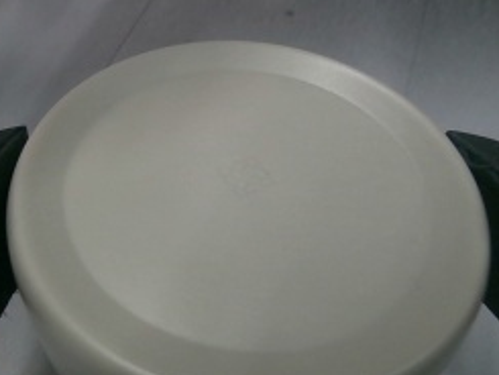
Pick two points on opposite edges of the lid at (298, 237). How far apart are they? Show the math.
True span ≈ 7.7 cm
Edges: (9, 237), (487, 237)
Span in the image = 487 - 9 = 478 px
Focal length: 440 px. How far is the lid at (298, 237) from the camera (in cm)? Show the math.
Depth = focal length × true span / span in the image = 440 × 7.7 / 478 = 7.1 cm
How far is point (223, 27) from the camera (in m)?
0.154
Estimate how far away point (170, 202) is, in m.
0.075
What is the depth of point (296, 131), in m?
0.085
